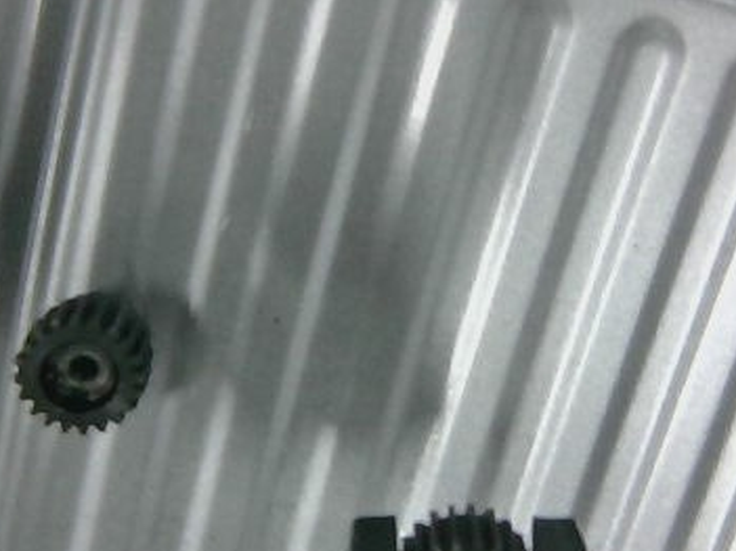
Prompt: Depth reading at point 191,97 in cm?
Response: 16.4

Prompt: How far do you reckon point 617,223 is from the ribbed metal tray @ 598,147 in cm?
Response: 1.4

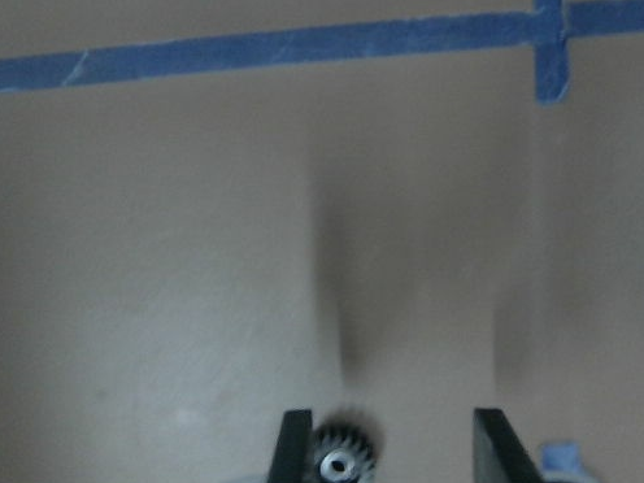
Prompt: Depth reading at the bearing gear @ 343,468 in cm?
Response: 18.7

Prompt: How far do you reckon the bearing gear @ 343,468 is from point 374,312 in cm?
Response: 5.0

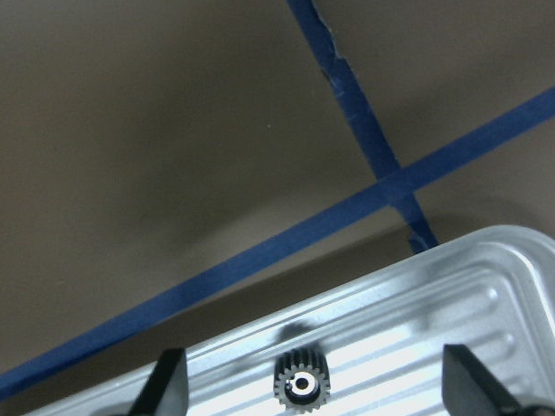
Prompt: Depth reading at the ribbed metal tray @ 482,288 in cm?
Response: 16.1

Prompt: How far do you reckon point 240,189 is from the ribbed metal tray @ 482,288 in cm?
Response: 10.1

